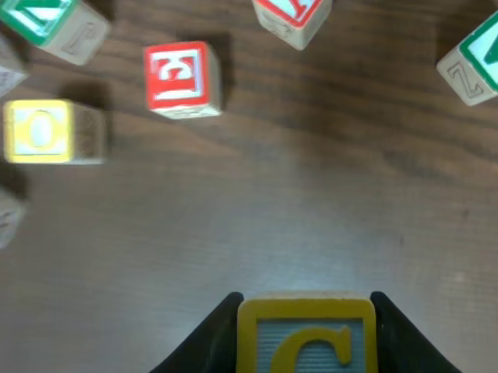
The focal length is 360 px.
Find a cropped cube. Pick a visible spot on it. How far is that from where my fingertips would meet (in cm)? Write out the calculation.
Where the fingertips would meet: pixel (297, 313), depth ≈ 9.5 cm
Cropped cube: pixel (292, 9), depth ≈ 16.6 cm
Ahead = object depth − fingertip depth = 16.6 − 9.5 = 7.1 cm
Right of the fingertips ≈ -0.3 cm
Down from the fingertips ≈ -11.6 cm
Straight-line distance = √(ahead² + right² + down²) = √(7.1² + (-0.3)² + (-11.6)²) = 13.6 cm
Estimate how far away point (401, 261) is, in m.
0.199
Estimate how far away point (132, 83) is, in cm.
19.8
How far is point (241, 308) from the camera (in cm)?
7.6
